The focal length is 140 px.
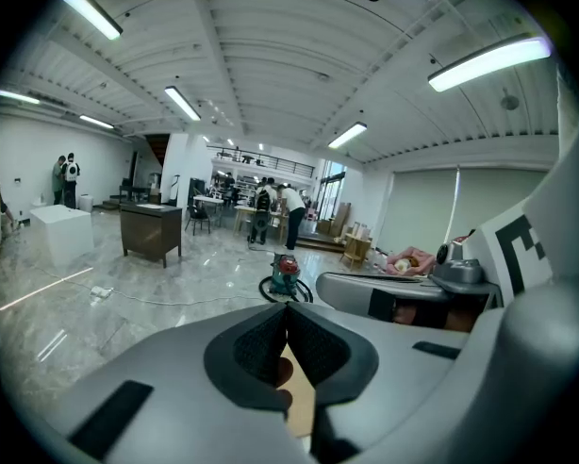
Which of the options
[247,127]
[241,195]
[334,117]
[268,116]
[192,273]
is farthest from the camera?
[241,195]

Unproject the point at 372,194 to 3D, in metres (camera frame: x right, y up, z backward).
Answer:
(2.343, 1.039, -3.624)

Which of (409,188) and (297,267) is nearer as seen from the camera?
(297,267)

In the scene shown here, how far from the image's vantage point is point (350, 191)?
4621 millimetres

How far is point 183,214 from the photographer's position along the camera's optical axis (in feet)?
11.704

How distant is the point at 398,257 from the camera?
89.25 inches

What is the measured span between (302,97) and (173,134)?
4010mm

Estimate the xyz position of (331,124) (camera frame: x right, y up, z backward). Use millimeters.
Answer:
(834, 2113, -2345)

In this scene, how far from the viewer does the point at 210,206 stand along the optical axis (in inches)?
142.74

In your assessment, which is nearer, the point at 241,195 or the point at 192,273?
the point at 192,273

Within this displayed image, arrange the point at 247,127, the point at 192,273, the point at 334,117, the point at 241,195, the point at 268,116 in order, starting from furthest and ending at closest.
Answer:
the point at 241,195
the point at 247,127
the point at 268,116
the point at 334,117
the point at 192,273

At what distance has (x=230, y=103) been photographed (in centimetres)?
198.9

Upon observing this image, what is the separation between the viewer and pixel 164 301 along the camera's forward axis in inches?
40.66

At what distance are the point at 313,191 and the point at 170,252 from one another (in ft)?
17.384

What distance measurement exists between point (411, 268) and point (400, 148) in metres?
2.592

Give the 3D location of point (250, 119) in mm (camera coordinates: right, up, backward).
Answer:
(-900, 2639, -2745)

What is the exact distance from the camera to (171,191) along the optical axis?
3681 millimetres

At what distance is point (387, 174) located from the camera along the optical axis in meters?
3.181

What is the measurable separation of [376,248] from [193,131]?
5.946 meters

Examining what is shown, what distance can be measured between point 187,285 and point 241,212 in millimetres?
2528

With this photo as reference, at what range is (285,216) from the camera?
3.477 meters

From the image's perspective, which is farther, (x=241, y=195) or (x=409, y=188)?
(x=241, y=195)

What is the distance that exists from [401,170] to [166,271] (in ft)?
16.072
